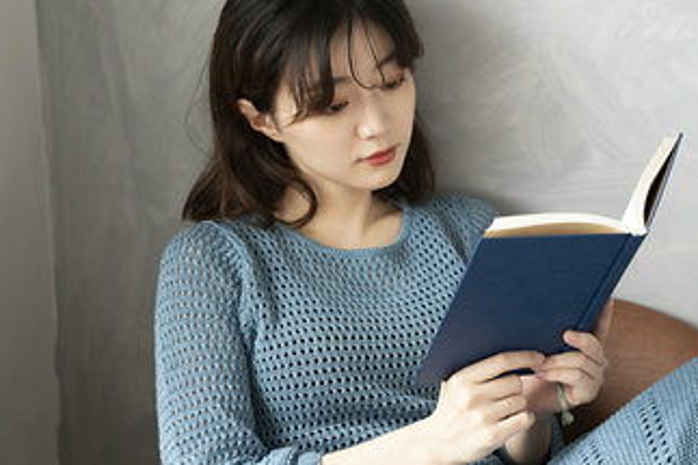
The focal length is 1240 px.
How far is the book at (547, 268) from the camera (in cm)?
103.1
